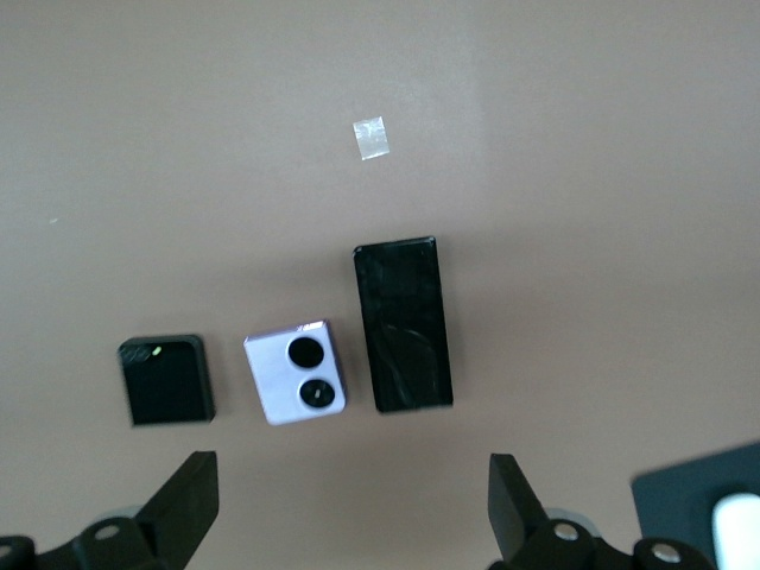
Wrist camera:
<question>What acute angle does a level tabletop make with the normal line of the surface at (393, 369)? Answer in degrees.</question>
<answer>~87 deg.</answer>
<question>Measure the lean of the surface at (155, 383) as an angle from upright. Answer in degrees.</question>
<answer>~89 deg.</answer>
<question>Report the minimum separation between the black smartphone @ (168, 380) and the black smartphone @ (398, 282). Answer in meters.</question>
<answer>~0.146 metres.</answer>
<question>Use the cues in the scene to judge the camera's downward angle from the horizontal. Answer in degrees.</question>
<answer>~78 deg.</answer>
